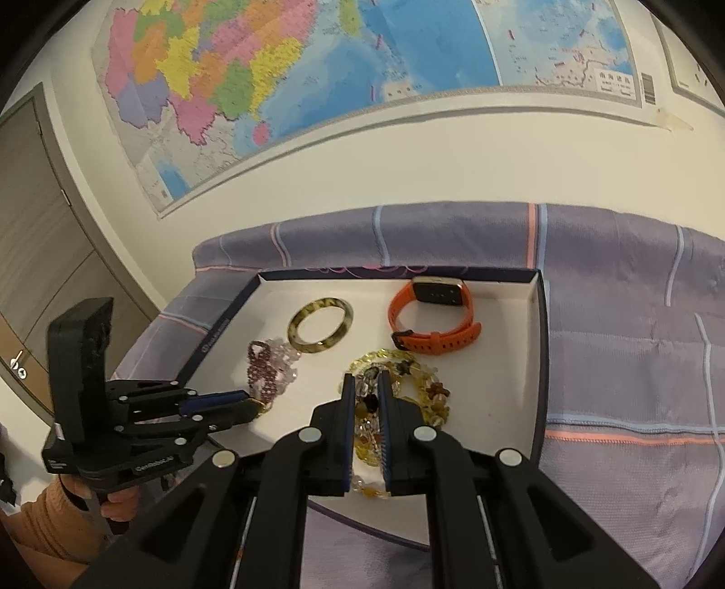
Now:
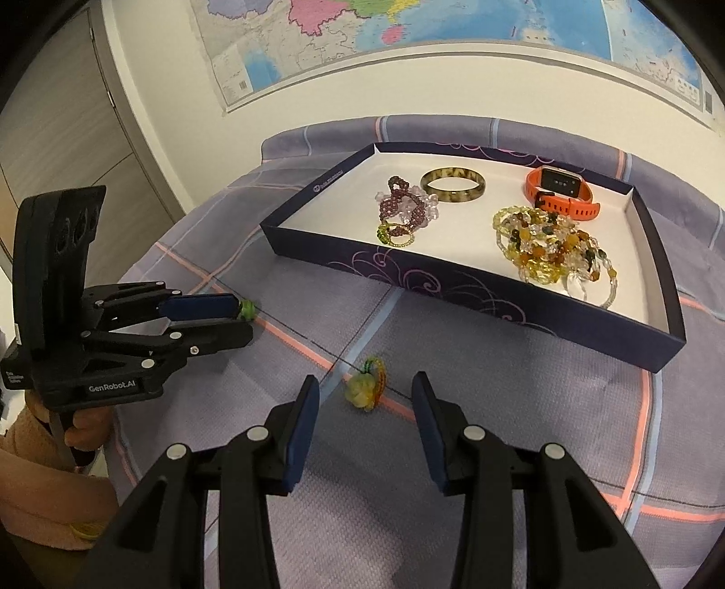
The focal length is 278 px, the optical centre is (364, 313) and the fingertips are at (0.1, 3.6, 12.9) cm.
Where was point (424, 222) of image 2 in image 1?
[279, 390]
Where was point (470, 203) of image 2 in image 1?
[332, 349]
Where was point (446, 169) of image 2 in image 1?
[317, 302]
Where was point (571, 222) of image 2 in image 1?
[431, 366]
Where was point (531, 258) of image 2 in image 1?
[359, 442]
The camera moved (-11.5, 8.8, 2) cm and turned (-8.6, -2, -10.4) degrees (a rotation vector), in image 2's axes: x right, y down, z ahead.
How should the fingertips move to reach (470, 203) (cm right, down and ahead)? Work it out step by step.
Match in image 1: (332, 349)
Lens distortion: too large to triangulate
Estimated depth ≈ 21.2 cm
Right of the camera ≈ 9.1 cm
Down from the camera ≈ -9.5 cm
Offset = (right, down, depth) − fingertips = (9.1, -9.5, 21.2) − (0.1, 3.6, 12.9) = (9.0, -13.1, 8.3) cm
Between the fingers? no
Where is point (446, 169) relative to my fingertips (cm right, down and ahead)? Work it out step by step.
Match in image 1: (317, 302)
Lens distortion: too large to triangulate
Estimated depth ≈ 24.7 cm
Right of the camera ≈ 8.4 cm
Down from the camera ≈ -14.7 cm
Offset = (right, down, depth) − fingertips = (8.4, -14.7, 24.7) − (0.1, 3.6, 12.9) = (8.3, -18.3, 11.8) cm
Between the fingers? no
